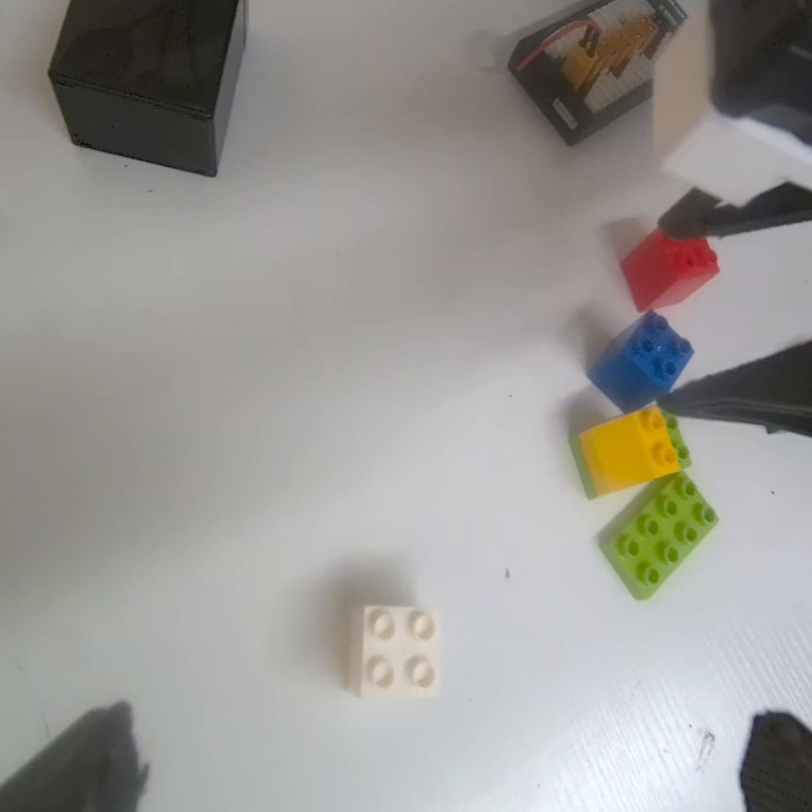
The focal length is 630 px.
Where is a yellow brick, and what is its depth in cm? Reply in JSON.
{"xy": [627, 449], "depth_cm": 30.7}
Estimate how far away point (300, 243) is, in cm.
32.5
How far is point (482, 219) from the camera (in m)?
0.36
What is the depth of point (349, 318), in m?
0.32
